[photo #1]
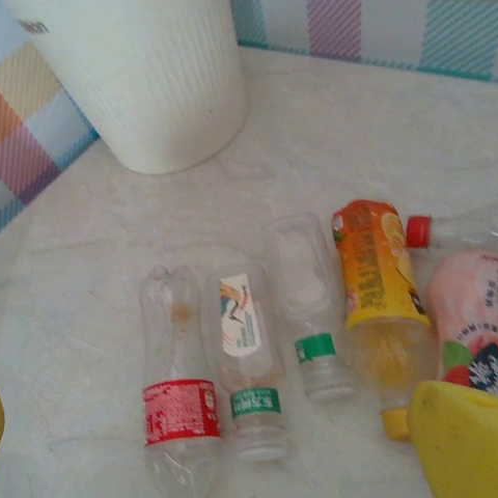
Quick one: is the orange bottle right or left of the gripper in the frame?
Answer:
right
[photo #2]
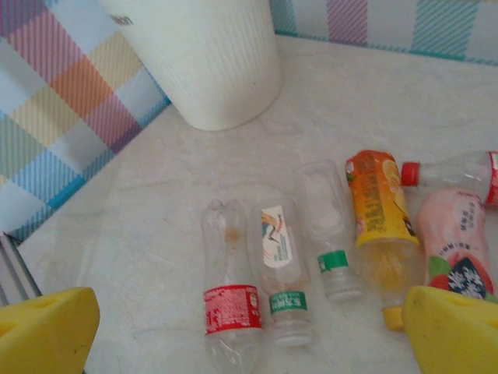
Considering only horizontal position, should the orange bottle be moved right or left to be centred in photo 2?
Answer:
left
